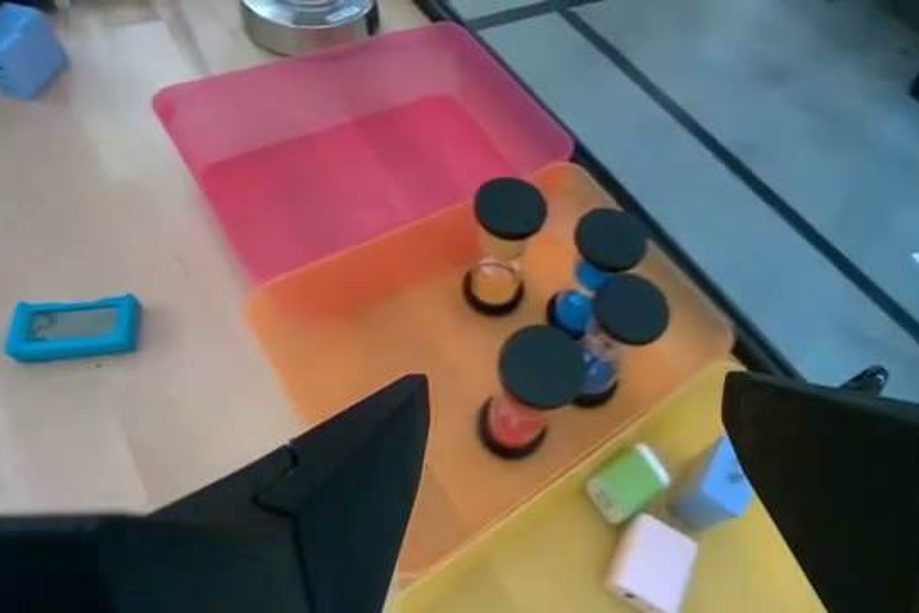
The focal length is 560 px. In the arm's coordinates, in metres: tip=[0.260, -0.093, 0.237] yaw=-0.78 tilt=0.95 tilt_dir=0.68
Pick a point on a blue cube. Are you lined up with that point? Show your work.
Blue cube: at (713, 494)
Going straight down, the gripper lands at: (479, 577)
Gap right in the image ≈ 0.127 m
Gap up in the image ≈ 0.038 m
Image right, in the arm's axes = (cos(yaw), sin(yaw)) = (cos(-0.78), sin(-0.78)) = (0.711, -0.703)
Image up, in the arm's axes = (-sin(yaw), cos(yaw)) = (0.703, 0.711)
Move = gap right × image right + gap up × image up = 0.127 × (0.711, -0.703) + 0.038 × (0.703, 0.711) = (0.117, -0.062) m
Target = tip + move = (0.260, -0.093) + (0.117, -0.062) = (0.377, -0.155) m
Distance to move = √(0.117² + (-0.062)²) = 0.132 m
Lined up (within 0.02 m)? 0.132 ≥ 0.02, so no
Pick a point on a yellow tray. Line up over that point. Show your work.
Yellow tray: at (536, 564)
Going straight down, the gripper lands at: (479, 577)
Gap right in the image ≈ 0.035 m
Gap up in the image ≈ 0.008 m
Image right, in the arm's axes = (cos(yaw), sin(yaw)) = (cos(-0.78), sin(-0.78)) = (0.711, -0.703)
Image up, in the arm's axes = (-sin(yaw), cos(yaw)) = (0.703, 0.711)
Move = gap right × image right + gap up × image up = 0.035 × (0.711, -0.703) + 0.008 × (0.703, 0.711) = (0.031, -0.019) m
Target = tip + move = (0.260, -0.093) + (0.031, -0.019) = (0.291, -0.112) m
Distance to move = √(0.031² + (-0.019)²) = 0.036 m
Lined up before the move (within 0.02 m)? 0.036 ≥ 0.02, so no
